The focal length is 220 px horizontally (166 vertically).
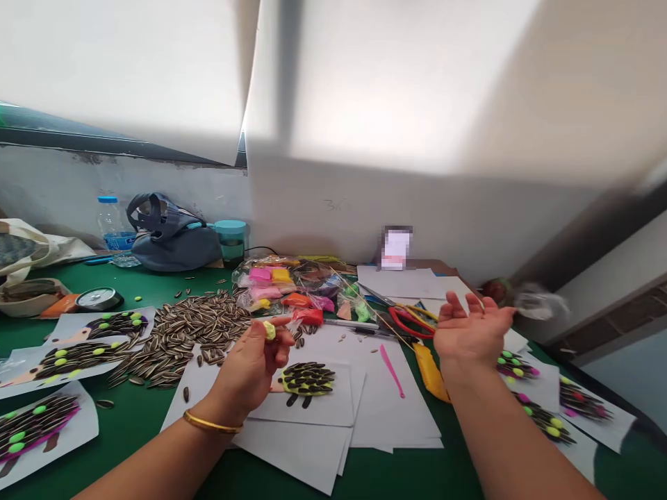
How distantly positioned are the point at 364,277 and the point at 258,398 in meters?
0.434

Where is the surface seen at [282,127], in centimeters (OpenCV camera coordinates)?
(-10.7, -33.3, 45.5)

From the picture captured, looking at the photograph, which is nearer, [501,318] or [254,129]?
[501,318]

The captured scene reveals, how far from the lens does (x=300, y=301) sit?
482 millimetres

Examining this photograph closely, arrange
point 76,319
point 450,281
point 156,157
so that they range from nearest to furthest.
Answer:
point 76,319, point 156,157, point 450,281

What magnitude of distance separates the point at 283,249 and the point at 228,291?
0.241 m

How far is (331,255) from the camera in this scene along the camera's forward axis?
712 millimetres

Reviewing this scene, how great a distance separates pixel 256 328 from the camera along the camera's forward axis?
28.0 cm

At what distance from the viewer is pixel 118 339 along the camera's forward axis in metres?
0.347

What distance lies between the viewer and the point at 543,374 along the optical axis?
405 mm

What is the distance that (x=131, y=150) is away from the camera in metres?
0.446

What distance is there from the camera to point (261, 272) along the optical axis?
1.702ft

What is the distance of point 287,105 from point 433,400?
2.369 feet

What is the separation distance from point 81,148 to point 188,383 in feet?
2.135

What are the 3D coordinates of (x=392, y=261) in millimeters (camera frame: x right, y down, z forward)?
(166, 44, 646)

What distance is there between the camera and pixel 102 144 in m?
0.438

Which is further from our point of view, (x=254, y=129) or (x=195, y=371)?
(x=254, y=129)

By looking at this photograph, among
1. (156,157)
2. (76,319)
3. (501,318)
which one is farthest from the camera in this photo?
(156,157)

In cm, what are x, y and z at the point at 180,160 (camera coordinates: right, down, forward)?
(-34.3, -26.5, 47.3)

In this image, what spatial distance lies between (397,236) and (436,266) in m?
0.205

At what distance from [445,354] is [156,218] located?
0.681 m

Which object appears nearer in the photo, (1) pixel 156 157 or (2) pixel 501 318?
(2) pixel 501 318

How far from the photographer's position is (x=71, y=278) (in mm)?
473
